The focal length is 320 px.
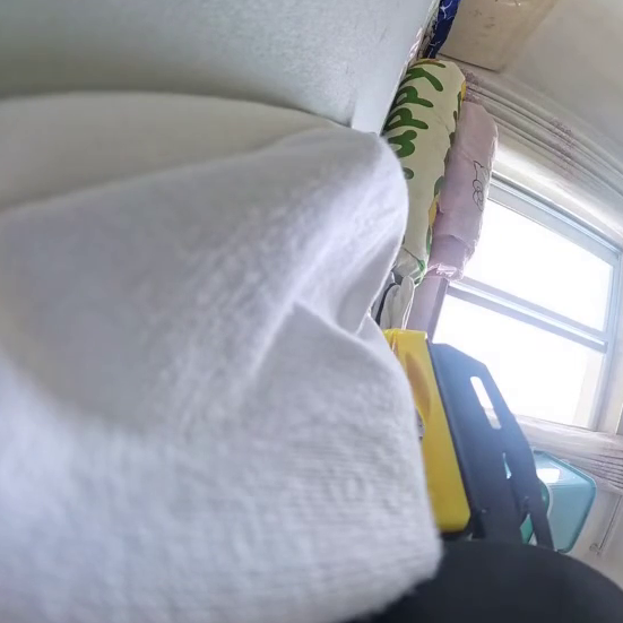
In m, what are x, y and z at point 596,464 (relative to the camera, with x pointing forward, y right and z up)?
(1.714, 2.282, -1.291)

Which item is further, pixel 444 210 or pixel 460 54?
pixel 460 54

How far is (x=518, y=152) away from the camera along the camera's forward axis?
6.603 feet

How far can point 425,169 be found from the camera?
1.31m

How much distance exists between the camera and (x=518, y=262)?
243.6cm

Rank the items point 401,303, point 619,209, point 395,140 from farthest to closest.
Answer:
point 619,209 > point 395,140 > point 401,303

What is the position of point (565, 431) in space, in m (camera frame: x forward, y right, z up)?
(1.828, 1.939, -0.952)

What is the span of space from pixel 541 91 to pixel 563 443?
3.27m

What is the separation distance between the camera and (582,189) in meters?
1.96

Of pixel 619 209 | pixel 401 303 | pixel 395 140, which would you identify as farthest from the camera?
pixel 619 209

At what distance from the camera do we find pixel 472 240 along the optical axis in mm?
1465

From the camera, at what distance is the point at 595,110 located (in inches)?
74.67

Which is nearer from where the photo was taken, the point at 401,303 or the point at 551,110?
the point at 401,303

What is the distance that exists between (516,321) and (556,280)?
0.66 meters

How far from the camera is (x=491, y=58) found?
2054mm

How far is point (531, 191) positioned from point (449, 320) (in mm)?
1514

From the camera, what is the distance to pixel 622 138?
1.93 metres

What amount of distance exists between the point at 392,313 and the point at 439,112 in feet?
3.82

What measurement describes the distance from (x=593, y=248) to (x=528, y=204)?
0.92m

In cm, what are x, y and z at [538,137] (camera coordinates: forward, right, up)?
(199.9, 181.6, 154.1)

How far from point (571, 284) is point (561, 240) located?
1.516 ft

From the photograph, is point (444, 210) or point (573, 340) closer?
point (444, 210)

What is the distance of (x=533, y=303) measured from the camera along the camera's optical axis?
2.37 m
